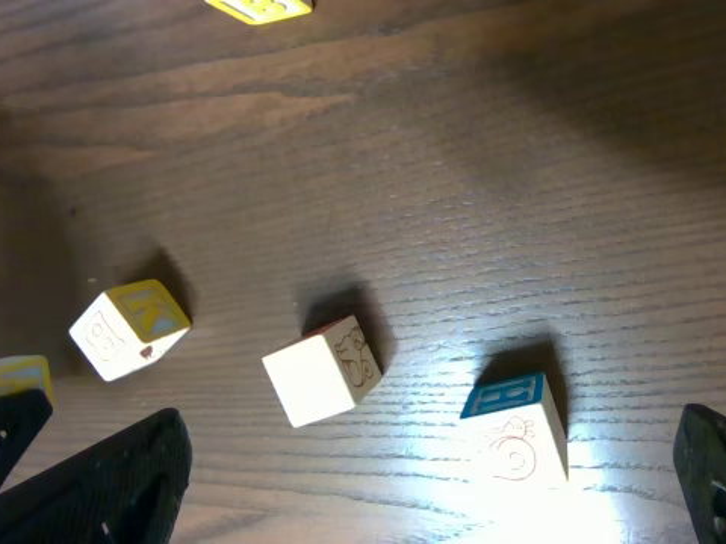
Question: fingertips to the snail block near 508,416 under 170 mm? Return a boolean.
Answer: True

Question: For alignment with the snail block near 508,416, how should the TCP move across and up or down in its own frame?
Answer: 29 mm to the right; 42 mm down

